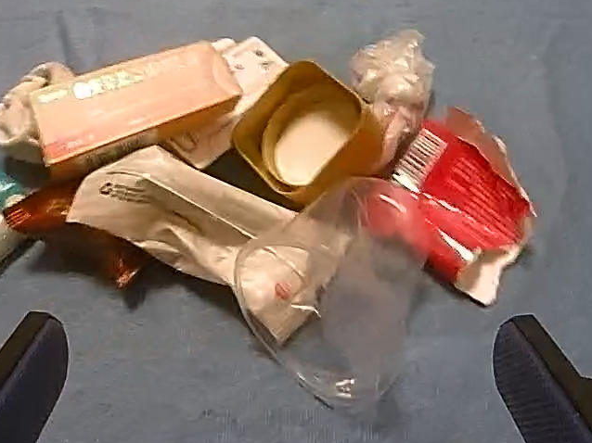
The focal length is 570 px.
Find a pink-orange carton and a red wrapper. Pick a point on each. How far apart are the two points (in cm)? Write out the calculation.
Pink-orange carton: pixel (137, 103), depth ≈ 28.4 cm
Red wrapper: pixel (464, 191), depth ≈ 30.0 cm
Difference in the image plane ≈ 18.0 cm
Depth difference = 30.0 - 28.4 = 1.6 cm
Total distance = √(difference in the image plane² + depth difference²) = √(18.0² + 1.6²) = 18.1 cm
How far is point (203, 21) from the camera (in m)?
0.443
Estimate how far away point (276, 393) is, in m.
0.231
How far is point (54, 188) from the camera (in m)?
0.275
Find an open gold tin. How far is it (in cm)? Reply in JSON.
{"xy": [306, 135], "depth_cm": 31.8}
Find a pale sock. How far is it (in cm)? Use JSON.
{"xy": [17, 113], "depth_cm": 31.1}
